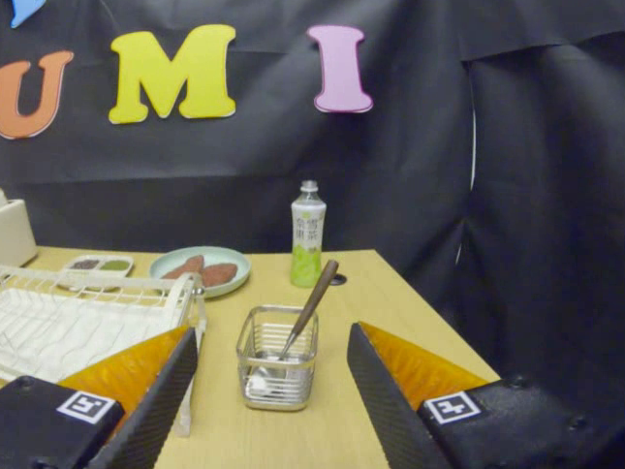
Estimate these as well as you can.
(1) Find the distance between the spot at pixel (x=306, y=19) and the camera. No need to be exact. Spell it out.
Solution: Six hundred eighty-four millimetres.
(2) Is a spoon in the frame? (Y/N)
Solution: Y.
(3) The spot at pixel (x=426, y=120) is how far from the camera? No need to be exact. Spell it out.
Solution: Eight hundred twenty-five millimetres.
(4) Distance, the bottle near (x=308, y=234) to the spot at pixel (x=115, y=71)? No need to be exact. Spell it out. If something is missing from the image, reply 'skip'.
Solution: Seven hundred eight millimetres.
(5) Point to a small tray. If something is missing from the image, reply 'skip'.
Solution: (x=99, y=265)
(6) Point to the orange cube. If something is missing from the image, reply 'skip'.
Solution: skip
